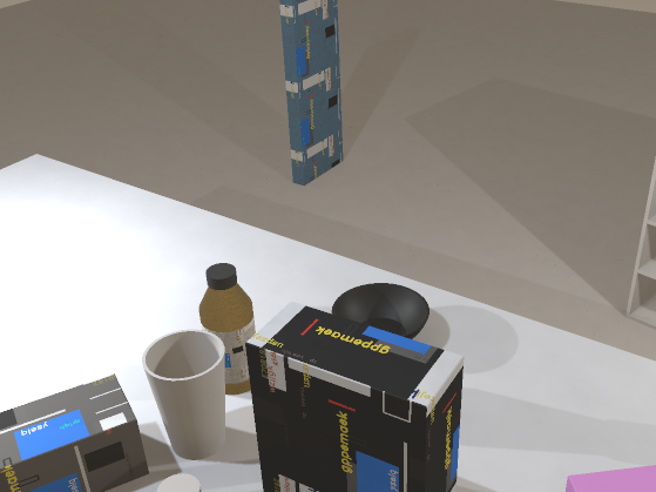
* **closest between the spot at x=583, y=241 and the bottle seen at x=229, y=322:** bottle seen at x=229, y=322
* **closest between the bowl seen at x=384, y=308 and the spot at x=453, y=476:** spot at x=453, y=476
* **closest between the spot at x=140, y=375 and the spot at x=432, y=267:** spot at x=140, y=375
* **depth of the spot at x=312, y=440 (inches):** 24
* **depth at the spot at x=291, y=419 (inches):** 24
